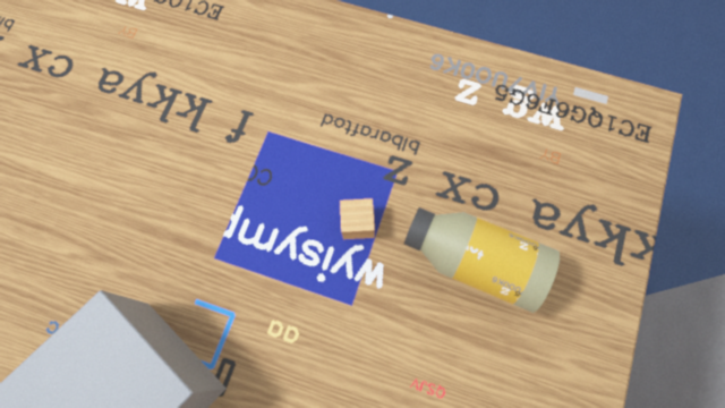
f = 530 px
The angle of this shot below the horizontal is 73°.
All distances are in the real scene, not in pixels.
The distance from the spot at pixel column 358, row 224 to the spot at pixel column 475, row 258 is 8.8 cm.
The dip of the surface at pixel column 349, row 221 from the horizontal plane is 0°.
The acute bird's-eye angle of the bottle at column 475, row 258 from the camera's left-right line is 24°.
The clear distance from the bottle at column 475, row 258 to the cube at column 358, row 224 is 2.4 cm.
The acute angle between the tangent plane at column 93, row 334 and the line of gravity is 90°.
